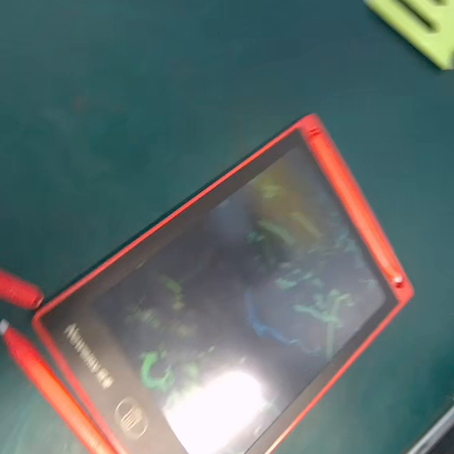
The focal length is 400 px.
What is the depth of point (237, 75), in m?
0.263
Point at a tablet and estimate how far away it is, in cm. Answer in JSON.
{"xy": [203, 337], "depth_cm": 23.7}
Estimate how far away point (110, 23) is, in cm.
23.6
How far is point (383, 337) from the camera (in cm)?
28.4
